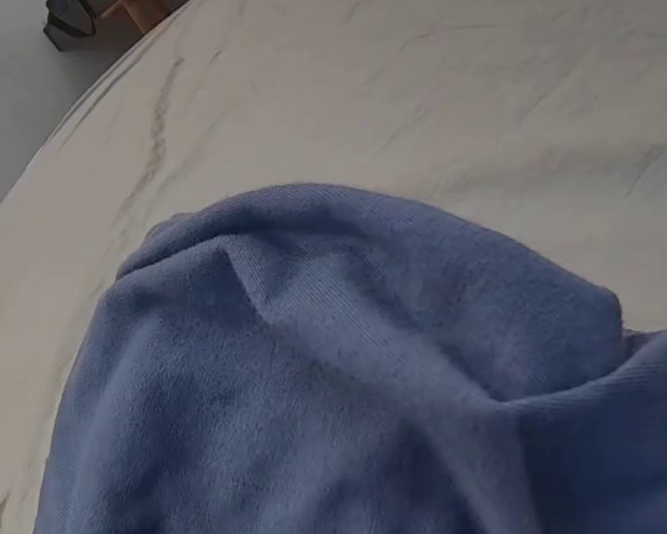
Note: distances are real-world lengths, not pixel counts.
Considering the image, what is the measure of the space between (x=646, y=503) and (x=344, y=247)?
84 mm

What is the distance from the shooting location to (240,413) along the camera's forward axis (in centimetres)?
12.1

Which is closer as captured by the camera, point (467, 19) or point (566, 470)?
point (566, 470)

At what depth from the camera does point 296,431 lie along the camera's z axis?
0.11 meters

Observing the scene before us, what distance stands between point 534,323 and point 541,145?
0.13 meters

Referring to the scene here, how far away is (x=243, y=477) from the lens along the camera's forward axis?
116 millimetres

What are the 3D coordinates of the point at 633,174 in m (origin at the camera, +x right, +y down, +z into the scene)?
(0.108, -0.040, 0.158)

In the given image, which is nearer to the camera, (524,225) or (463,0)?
(524,225)

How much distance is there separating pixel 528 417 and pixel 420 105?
0.21 metres

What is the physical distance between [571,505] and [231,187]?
26.7 cm

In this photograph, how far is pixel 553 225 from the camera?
16.3cm

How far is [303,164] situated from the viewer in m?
0.27

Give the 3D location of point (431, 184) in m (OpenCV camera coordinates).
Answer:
(0.040, -0.036, 0.208)

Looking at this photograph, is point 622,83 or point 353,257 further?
point 622,83

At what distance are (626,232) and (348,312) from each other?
106 mm

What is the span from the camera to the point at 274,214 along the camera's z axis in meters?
0.12

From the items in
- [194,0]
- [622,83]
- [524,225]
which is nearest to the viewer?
[524,225]

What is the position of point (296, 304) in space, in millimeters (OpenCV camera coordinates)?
(-8, 8, 111)

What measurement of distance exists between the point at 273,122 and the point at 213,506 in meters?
0.26

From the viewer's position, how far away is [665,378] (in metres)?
0.07

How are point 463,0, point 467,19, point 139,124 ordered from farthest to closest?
point 139,124
point 463,0
point 467,19

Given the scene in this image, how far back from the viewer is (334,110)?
0.30 metres

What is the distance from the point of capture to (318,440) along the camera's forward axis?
0.11 m
